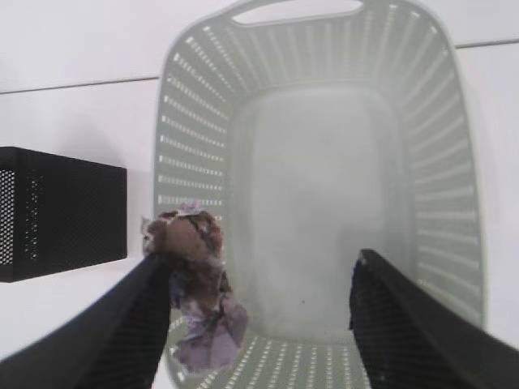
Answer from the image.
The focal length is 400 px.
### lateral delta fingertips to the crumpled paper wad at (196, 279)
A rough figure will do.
Should be 0.02 metres left.

